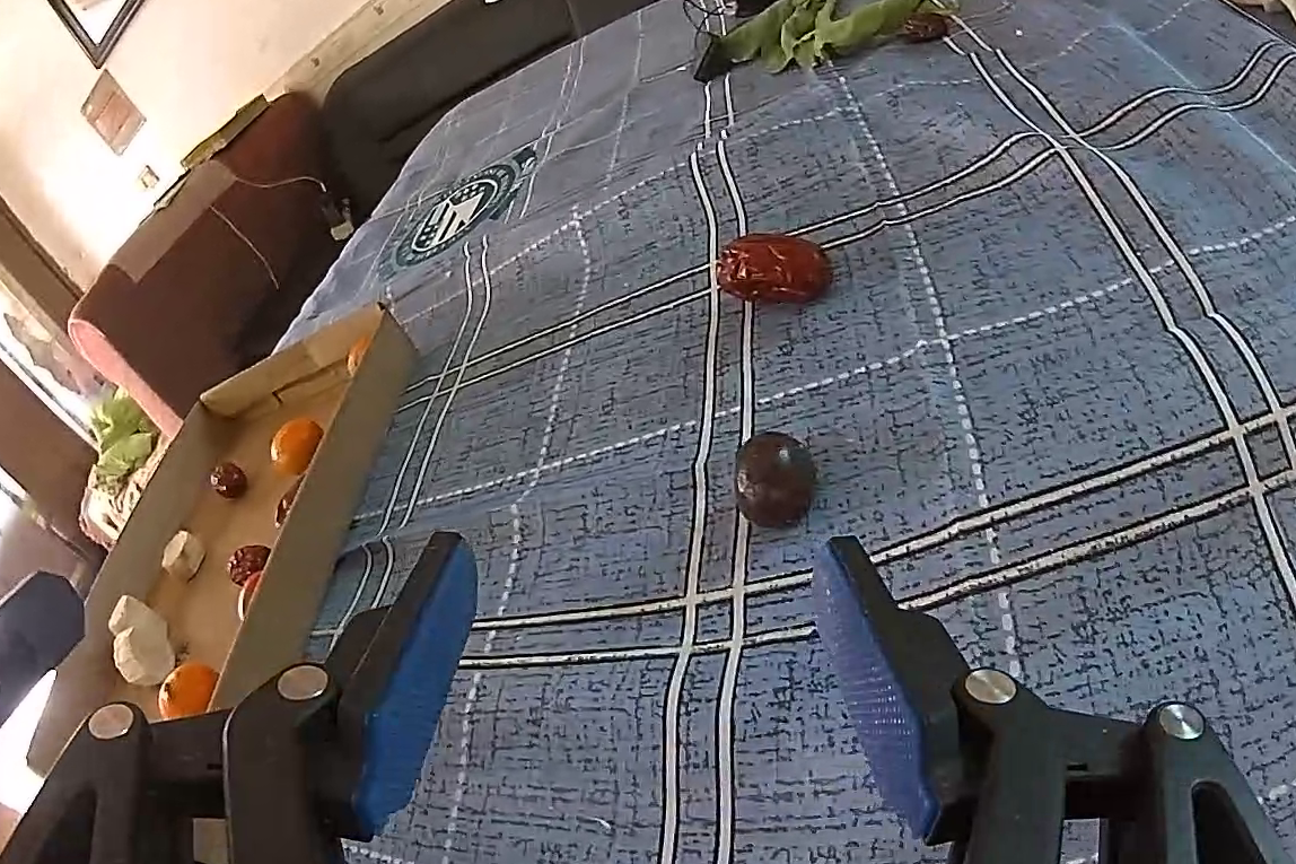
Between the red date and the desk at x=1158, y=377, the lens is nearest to the desk.
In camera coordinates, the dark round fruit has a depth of 7.3 inches.
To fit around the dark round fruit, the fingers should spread 0.9 inches.
